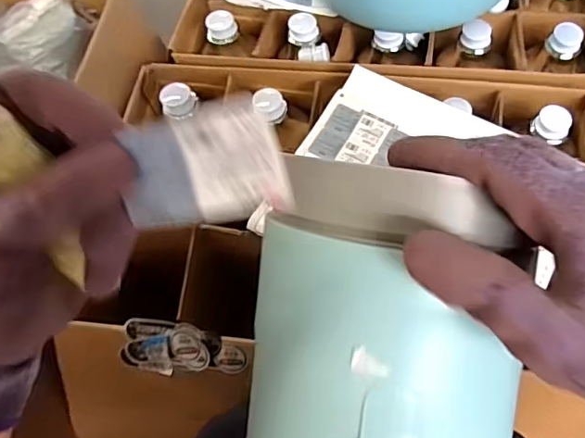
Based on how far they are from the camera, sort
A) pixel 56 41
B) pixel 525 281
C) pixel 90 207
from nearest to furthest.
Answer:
1. pixel 525 281
2. pixel 90 207
3. pixel 56 41

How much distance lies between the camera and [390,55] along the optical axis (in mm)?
708

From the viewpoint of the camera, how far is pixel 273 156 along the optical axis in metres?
0.178

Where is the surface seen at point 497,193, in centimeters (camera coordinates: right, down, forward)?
(7.5, -1.0, 18.1)

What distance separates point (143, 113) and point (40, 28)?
157mm

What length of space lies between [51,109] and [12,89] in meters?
0.014

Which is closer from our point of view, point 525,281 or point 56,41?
point 525,281

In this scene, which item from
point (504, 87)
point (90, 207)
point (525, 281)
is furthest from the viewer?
point (504, 87)

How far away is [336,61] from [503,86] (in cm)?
22.4

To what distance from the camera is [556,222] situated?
0.169m

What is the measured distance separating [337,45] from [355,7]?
6.4 centimetres

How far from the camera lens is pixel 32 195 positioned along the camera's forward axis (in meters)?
0.194

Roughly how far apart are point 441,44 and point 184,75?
373 mm

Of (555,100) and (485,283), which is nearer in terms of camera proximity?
(485,283)

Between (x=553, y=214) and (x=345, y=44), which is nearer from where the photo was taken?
(x=553, y=214)

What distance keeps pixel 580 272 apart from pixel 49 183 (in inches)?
7.24

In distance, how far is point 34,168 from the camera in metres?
0.210

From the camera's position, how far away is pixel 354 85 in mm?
632

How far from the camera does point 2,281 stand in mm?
200

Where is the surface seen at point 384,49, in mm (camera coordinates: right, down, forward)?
(129, -234, 694)

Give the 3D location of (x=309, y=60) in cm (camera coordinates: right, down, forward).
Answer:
(2.7, -21.5, 69.7)

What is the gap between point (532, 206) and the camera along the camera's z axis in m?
0.174

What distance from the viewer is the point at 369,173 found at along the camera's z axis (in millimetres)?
219
